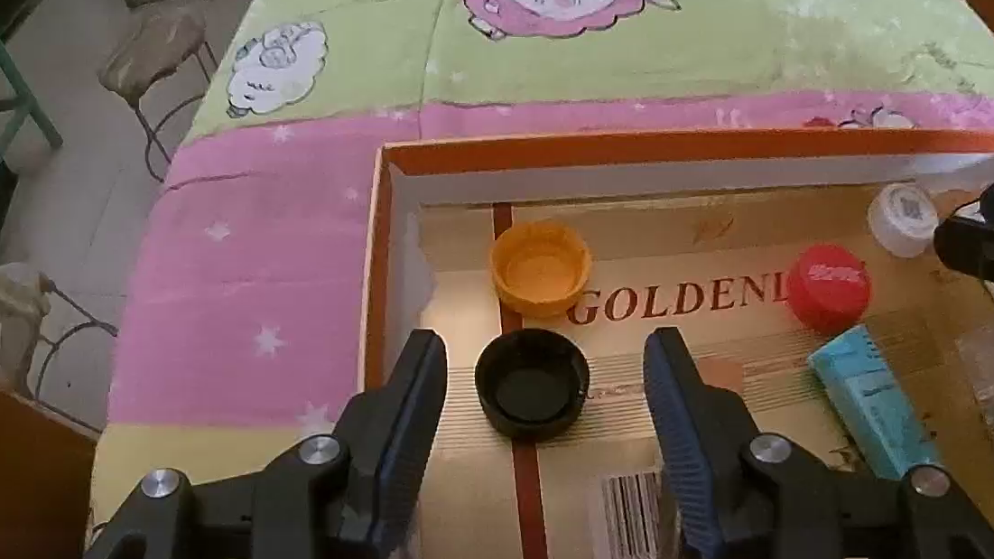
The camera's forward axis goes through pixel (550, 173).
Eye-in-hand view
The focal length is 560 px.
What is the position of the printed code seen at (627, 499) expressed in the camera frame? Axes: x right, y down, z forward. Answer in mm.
(20, 79, 131)

